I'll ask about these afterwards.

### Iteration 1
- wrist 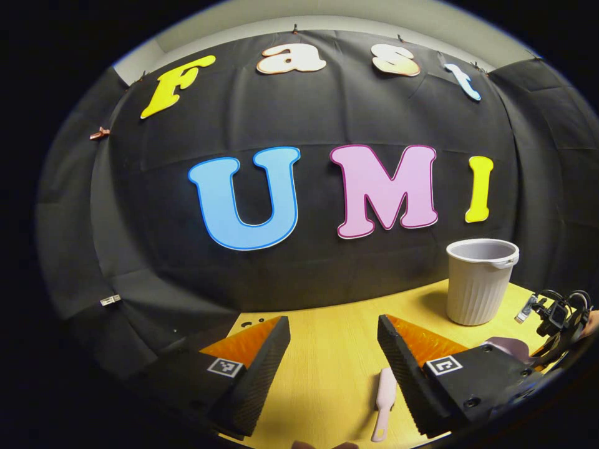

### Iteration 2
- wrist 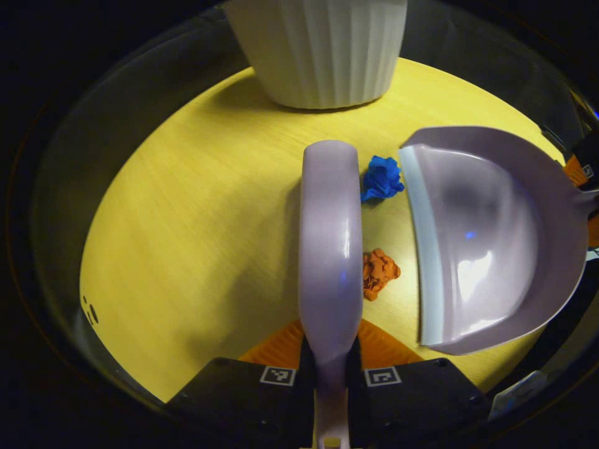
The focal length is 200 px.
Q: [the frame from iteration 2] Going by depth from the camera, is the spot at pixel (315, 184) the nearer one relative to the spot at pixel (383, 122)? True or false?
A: True.
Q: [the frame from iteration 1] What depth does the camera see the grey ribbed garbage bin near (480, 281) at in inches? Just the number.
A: 11
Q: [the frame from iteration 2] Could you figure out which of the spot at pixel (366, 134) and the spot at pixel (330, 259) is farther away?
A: spot at pixel (366, 134)
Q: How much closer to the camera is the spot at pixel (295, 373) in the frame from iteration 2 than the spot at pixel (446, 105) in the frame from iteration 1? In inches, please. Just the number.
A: 13
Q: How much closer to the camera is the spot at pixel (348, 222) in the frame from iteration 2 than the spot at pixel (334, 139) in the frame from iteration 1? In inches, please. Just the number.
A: 14
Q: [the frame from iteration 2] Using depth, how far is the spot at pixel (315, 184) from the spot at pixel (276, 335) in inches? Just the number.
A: 4
